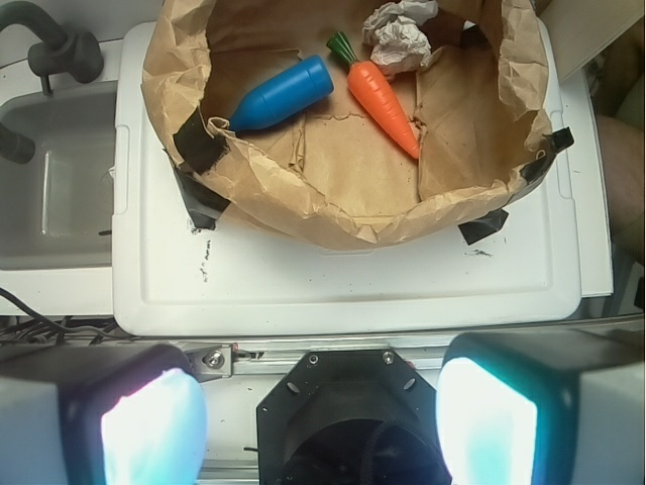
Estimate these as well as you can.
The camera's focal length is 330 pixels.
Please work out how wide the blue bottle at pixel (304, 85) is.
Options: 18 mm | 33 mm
33 mm
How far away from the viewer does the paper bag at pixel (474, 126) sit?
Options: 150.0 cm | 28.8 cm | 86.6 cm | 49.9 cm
28.8 cm
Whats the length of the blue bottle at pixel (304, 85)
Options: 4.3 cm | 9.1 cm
9.1 cm
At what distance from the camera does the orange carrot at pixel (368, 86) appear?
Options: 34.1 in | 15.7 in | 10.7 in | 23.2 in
10.7 in
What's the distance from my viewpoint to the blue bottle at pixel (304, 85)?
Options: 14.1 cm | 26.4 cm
26.4 cm
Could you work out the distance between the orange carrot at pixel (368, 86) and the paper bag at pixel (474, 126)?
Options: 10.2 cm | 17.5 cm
10.2 cm
